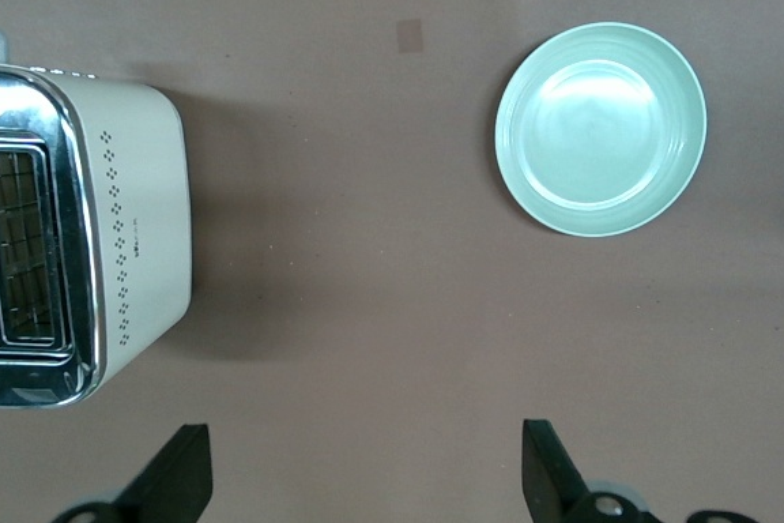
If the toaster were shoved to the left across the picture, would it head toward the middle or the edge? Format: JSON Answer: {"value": "the edge"}
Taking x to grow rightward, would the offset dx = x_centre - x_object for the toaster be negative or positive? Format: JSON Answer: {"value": "positive"}
